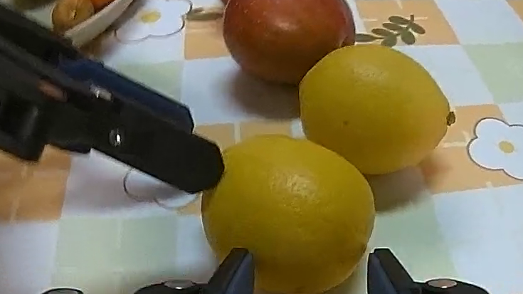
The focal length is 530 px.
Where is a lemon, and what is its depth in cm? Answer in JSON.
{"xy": [371, 105], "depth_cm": 20.6}
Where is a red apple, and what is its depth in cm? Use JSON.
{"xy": [284, 15], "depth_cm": 24.4}
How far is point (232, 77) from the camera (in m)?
0.289
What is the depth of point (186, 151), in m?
0.162
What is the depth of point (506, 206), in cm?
22.5
